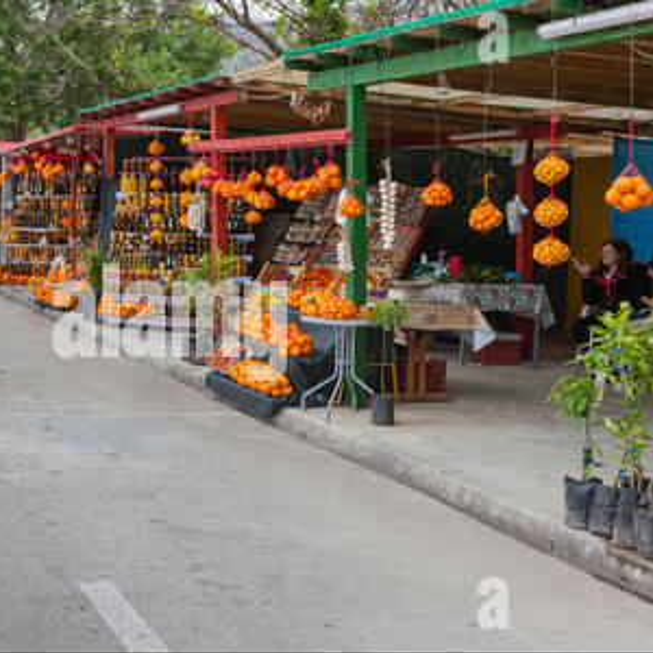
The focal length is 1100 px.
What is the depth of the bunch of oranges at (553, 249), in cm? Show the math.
Edges: (531, 252), (570, 252)
Real size: about 32.5 cm
Size in the image = 570 - 531 = 39 px
Depth = focal length * real size / size in the image = 1100 * 32.5 / 39 = 916.7 cm
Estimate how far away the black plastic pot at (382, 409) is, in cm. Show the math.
Edges: (383, 393), (383, 426)
Real size: about 29.4 cm
Size in the image = 426 - 393 = 33 px
Depth = focal length * real size / size in the image = 1100 * 29.4 / 33 = 980.0 cm
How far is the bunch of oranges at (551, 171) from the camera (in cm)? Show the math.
Edges: (537, 181), (564, 158)
Real size: about 27.5 cm
Size in the image = sqrt((564 - 537)^2 + (181 - 158)^2) = 35 px
Depth = focal length * real size / size in the image = 1100 * 27.5 / 35 = 864.3 cm
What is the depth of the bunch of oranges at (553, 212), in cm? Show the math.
Edges: (533, 212), (568, 212)
Real size: about 28.6 cm
Size in the image = 568 - 533 = 35 px
Depth = focal length * real size / size in the image = 1100 * 28.6 / 35 = 898.9 cm
